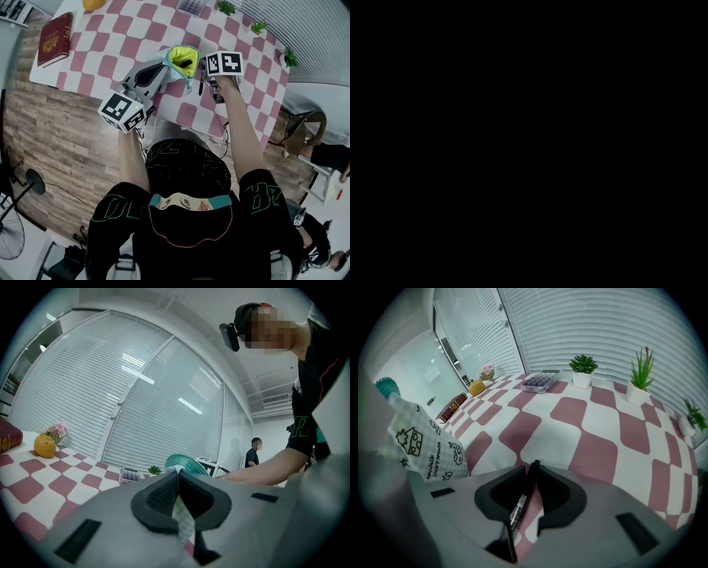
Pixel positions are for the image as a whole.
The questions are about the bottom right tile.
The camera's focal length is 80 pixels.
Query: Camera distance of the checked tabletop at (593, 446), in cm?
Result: 10.4 centimeters
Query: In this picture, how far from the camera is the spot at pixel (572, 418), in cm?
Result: 14.5 centimeters
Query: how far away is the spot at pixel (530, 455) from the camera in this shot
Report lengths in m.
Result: 0.121 meters
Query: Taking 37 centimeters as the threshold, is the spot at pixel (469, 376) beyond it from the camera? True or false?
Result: true
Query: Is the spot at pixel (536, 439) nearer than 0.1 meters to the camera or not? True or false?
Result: false
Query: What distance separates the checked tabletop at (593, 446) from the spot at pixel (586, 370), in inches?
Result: 7.2 inches
